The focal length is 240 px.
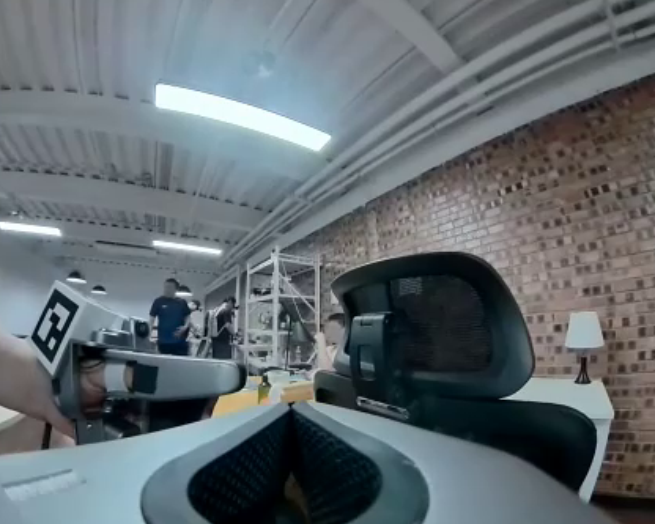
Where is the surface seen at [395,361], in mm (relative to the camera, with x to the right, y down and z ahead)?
(91, 126, 290)

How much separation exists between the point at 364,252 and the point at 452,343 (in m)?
2.084

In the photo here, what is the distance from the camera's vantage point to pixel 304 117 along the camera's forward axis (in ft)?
6.441

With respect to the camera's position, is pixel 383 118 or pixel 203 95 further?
pixel 383 118

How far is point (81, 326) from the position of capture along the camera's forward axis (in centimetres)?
10.3

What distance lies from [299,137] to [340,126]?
744 millimetres

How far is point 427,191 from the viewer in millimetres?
1864

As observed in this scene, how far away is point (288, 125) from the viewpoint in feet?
4.678

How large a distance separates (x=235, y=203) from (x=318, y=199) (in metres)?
1.490

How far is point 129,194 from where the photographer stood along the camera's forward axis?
2.485 m

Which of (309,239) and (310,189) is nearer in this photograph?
(310,189)

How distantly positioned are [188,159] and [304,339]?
2.362 metres

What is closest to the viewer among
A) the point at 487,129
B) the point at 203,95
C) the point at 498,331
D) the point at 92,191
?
the point at 498,331

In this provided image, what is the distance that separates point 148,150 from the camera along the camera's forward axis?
202.3 cm

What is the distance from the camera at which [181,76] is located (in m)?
1.354

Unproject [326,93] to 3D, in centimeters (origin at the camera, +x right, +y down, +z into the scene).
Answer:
(2.8, -135.2, 173.3)

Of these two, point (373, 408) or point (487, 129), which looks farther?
point (487, 129)

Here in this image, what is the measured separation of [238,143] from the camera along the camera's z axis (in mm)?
2005

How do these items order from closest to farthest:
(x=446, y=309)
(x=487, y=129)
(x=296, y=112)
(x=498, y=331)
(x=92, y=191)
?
1. (x=498, y=331)
2. (x=446, y=309)
3. (x=487, y=129)
4. (x=296, y=112)
5. (x=92, y=191)

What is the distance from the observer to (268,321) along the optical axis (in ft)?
8.784

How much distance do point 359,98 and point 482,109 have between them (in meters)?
0.940

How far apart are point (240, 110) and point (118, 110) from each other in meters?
1.245

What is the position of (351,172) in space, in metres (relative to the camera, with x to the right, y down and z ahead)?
(0.239, -0.843, 2.208)
